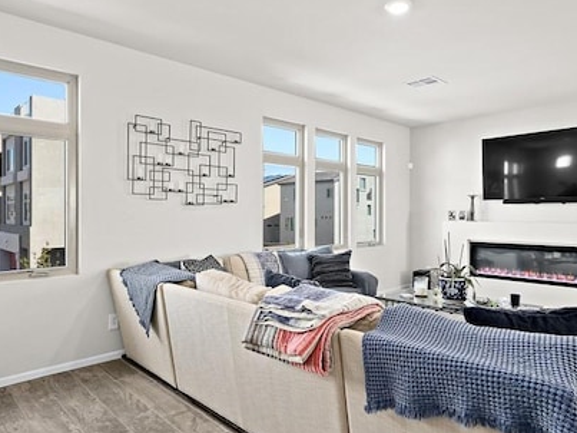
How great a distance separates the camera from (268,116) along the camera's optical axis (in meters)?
5.10

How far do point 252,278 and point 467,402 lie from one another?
3.22 m

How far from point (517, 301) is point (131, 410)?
3.10 m

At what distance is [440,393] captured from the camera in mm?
1404

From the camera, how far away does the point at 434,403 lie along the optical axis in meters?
1.42

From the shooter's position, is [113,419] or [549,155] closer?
[113,419]

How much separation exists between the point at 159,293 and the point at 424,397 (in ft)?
7.07

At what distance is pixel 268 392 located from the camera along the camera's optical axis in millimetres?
2240

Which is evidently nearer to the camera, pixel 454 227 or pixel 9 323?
pixel 9 323

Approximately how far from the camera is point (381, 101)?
5371 millimetres

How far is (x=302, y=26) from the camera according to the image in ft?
10.9

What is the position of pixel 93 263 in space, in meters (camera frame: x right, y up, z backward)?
(-1.55, -0.38, -3.88)

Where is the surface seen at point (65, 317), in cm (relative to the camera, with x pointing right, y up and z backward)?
(-171, -79, -376)

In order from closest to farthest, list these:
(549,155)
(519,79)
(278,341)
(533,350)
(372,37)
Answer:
(533,350) < (278,341) < (372,37) < (519,79) < (549,155)

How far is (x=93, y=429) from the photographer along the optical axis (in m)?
2.75

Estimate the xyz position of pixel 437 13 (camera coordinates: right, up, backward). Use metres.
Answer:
(1.05, 1.43, -2.96)

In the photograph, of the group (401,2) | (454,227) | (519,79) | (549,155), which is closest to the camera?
(401,2)

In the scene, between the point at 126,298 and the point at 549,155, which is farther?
the point at 549,155

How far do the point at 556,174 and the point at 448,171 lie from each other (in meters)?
1.62

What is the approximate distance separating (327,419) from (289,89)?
13.0ft

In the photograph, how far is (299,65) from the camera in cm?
423

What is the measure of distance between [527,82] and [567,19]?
159 cm

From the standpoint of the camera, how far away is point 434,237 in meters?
6.64
